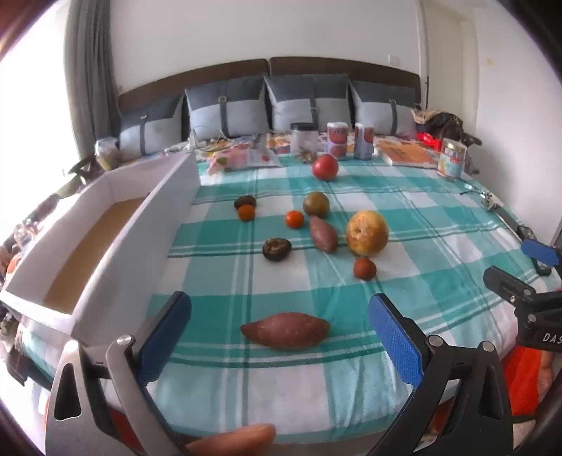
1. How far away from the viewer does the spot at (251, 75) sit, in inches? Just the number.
47.9
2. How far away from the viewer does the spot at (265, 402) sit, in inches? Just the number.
6.2
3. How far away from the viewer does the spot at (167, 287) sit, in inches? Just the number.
11.0
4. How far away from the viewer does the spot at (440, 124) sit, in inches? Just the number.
42.3
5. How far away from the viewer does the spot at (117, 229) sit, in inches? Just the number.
15.7
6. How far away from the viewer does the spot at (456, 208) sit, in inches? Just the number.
15.6
